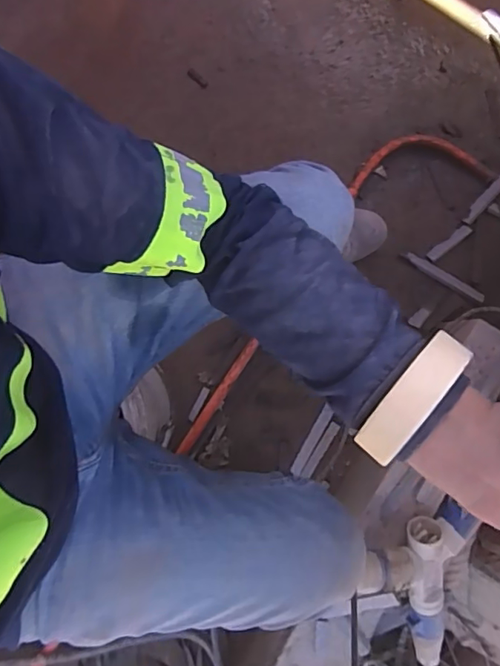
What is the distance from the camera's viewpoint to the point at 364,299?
1.063 feet

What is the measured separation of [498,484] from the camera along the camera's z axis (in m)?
0.266

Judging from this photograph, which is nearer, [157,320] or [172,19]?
[157,320]

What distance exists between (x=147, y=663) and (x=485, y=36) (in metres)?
1.406

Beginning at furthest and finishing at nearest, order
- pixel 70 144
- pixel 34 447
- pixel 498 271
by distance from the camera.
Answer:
pixel 498 271 → pixel 34 447 → pixel 70 144

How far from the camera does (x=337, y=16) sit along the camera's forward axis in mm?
974

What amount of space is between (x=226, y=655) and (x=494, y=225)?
2.945 feet

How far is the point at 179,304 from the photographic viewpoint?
464mm

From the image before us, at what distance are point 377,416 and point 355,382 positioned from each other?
24mm

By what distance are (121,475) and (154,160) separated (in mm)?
340

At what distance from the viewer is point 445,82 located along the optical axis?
96.1cm

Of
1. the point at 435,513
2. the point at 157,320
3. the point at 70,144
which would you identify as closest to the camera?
the point at 70,144

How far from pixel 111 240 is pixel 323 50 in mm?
911

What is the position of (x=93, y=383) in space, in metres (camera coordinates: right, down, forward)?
(-0.143, 0.042, 0.482)

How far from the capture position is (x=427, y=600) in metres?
0.763

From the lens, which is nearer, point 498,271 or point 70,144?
point 70,144

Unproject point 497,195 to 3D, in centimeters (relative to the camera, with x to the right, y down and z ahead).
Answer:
(50.4, -28.1, 94.7)

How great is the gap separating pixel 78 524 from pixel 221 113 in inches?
31.67

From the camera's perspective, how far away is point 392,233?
973 millimetres

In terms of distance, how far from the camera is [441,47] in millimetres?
963

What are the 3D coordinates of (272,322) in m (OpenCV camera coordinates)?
(0.016, -0.009, 0.337)

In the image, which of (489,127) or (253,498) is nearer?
(253,498)

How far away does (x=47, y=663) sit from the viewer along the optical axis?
0.967m
